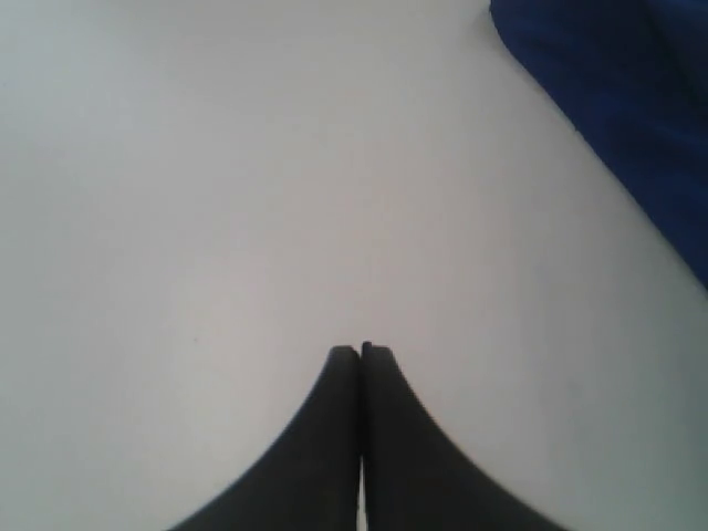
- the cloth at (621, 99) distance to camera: 34.5 cm
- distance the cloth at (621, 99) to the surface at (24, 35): 42.4 cm
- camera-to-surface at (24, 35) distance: 41.2 cm
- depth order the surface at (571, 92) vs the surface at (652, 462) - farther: the surface at (571, 92)
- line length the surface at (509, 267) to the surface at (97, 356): 26.0 cm
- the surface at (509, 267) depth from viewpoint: 33.3 cm
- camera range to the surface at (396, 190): 35.3 cm
